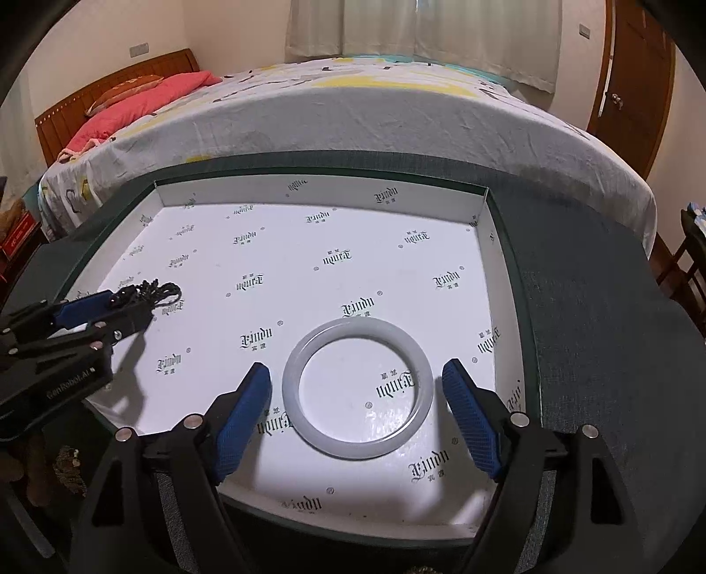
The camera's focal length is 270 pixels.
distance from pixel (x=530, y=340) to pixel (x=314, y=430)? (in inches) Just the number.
4.1

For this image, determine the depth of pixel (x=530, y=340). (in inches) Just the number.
4.0

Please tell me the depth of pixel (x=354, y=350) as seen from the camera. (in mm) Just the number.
135

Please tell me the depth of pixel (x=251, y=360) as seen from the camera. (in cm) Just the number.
13.2

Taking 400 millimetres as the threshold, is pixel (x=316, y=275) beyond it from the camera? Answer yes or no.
No

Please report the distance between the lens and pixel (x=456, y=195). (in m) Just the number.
0.183

